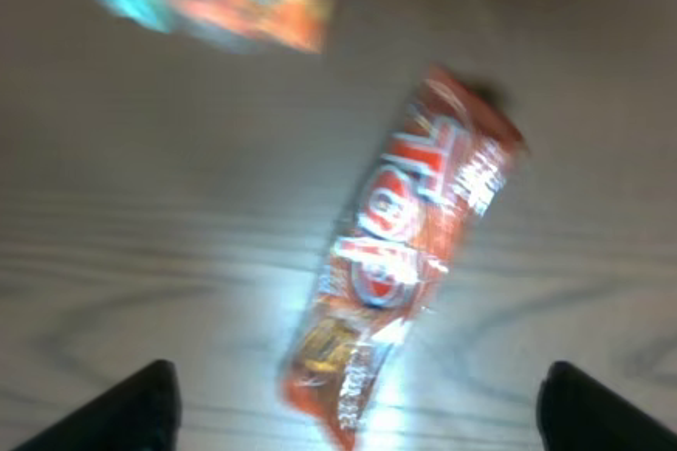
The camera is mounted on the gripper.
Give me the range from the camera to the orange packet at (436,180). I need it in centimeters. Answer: 20.9
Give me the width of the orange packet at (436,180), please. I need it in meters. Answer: 0.051
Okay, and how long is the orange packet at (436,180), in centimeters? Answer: 17.1
